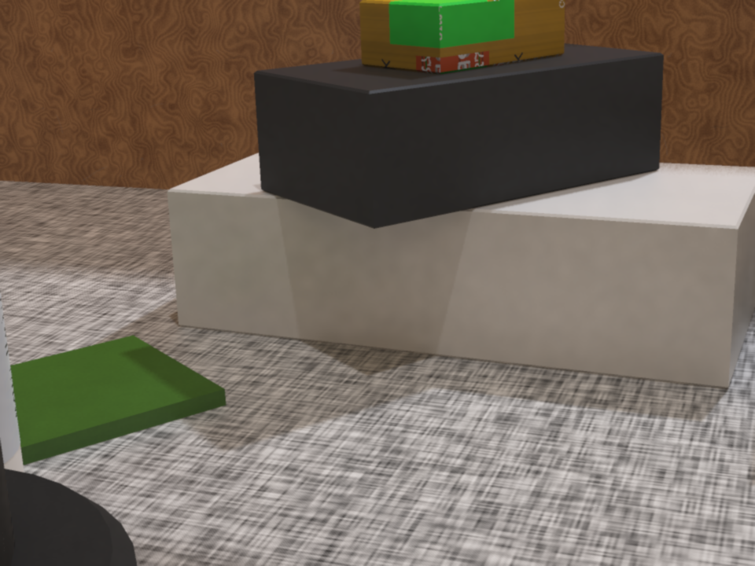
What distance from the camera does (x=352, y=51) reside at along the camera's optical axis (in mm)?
599

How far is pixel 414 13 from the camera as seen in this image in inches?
14.91

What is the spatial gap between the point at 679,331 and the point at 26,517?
213mm

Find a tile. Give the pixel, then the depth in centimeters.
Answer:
(103,395), 36.2 centimeters

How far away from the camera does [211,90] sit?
633 millimetres

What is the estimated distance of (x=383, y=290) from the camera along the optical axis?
0.40 meters

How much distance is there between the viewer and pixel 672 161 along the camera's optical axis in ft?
1.84

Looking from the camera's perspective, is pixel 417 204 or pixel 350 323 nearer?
pixel 417 204

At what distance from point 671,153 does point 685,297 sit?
0.700ft

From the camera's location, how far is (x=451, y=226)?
1.261 ft

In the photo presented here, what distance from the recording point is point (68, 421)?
0.34 m

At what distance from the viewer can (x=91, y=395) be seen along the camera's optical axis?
363 mm

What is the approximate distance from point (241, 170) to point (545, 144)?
0.401 ft

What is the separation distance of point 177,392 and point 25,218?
0.28 metres

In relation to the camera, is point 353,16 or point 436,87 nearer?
point 436,87

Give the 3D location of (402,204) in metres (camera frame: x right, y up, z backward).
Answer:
(0.008, 0.024, -0.363)

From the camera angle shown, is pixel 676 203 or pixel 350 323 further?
pixel 350 323

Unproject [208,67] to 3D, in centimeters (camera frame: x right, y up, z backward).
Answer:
(-9.0, 11.4, -63.0)
